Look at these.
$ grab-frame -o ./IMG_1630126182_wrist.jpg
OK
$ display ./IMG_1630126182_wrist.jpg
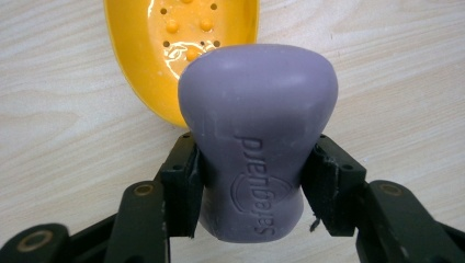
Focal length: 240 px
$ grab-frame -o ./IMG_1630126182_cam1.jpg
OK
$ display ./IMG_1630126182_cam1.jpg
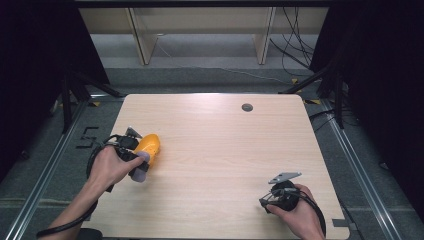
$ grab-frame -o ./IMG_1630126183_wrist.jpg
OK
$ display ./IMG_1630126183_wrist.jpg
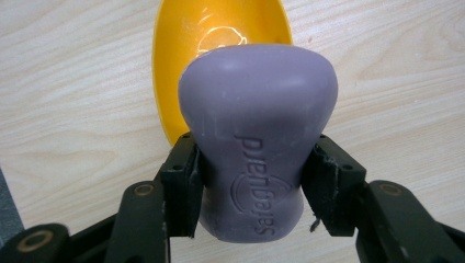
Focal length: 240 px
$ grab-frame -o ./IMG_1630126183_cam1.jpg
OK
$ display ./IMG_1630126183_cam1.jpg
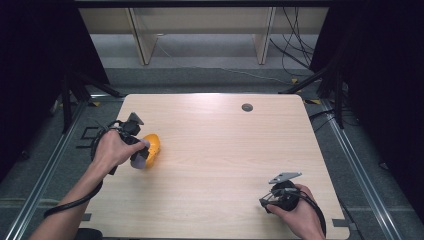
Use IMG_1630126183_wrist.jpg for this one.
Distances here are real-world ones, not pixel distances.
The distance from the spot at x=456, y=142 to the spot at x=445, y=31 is 9.5 cm.
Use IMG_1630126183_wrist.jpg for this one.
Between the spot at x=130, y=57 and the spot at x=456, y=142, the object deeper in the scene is the spot at x=456, y=142.
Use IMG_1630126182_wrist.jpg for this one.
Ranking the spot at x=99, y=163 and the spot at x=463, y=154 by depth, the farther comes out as the spot at x=463, y=154.
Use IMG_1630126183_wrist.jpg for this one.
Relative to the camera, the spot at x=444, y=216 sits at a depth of 20.6 cm.
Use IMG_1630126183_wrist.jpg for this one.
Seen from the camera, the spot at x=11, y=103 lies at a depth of 17.0 cm.
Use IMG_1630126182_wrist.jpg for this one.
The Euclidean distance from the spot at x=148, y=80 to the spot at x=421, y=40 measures 21.4 cm.
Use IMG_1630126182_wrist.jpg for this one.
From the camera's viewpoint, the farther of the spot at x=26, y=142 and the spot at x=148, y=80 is the spot at x=26, y=142.
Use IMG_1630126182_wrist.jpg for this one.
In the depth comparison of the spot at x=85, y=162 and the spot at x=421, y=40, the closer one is the spot at x=85, y=162.
